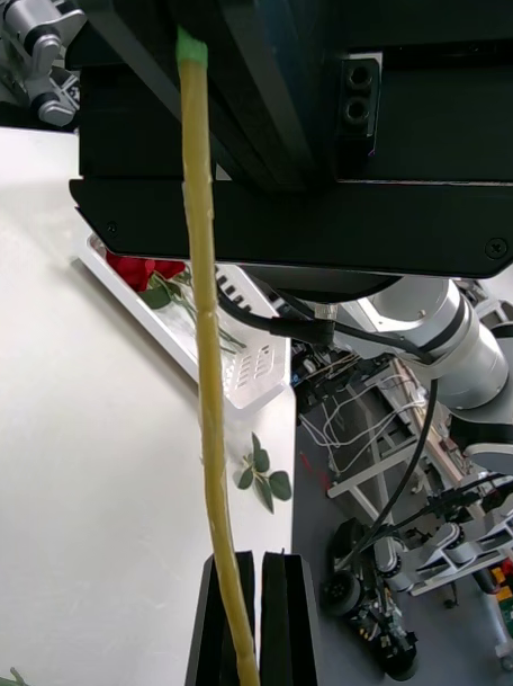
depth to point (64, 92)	206.1 cm
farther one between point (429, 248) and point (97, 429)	point (97, 429)
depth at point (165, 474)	51.1 cm
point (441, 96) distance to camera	9.1 cm
